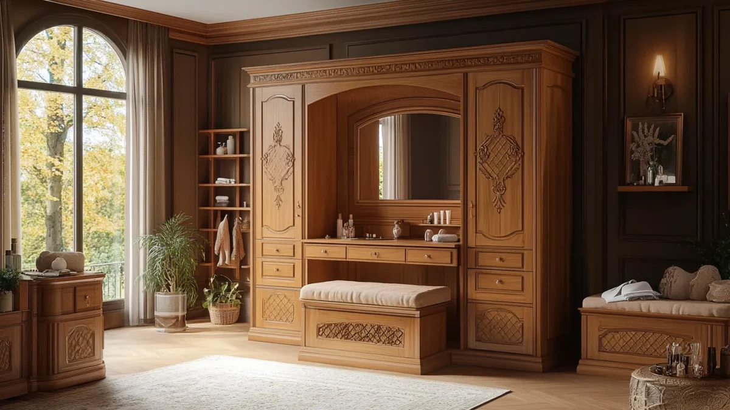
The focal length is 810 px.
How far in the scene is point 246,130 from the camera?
25.9 feet

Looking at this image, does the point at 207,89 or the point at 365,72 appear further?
the point at 207,89

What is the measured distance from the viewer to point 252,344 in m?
6.86

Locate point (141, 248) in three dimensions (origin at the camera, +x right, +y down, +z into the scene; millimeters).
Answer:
(-2089, 409, 7578)

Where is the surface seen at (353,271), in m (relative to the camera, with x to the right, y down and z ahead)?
(-0.10, 0.59, 7.24)

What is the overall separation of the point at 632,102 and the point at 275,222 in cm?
307

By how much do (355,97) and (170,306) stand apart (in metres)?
2.51

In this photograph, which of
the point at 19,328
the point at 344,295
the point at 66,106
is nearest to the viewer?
the point at 19,328

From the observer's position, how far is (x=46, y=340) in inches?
205

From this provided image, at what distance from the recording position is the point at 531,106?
5875mm

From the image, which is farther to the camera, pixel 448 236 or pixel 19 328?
pixel 448 236

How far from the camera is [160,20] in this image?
769cm

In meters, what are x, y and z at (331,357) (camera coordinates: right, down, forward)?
(-0.25, 1.15, 6.11)

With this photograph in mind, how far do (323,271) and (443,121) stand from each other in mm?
1647

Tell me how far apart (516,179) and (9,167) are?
3.96m

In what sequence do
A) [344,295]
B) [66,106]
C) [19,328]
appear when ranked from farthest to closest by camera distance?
[66,106], [344,295], [19,328]

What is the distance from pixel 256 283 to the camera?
7.10m

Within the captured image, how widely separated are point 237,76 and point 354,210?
201cm

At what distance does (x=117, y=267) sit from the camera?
7.61m

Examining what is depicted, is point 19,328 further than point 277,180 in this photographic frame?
No

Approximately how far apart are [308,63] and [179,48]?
6.05 ft

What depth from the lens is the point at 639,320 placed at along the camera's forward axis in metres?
5.61

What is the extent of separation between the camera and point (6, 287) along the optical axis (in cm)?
496
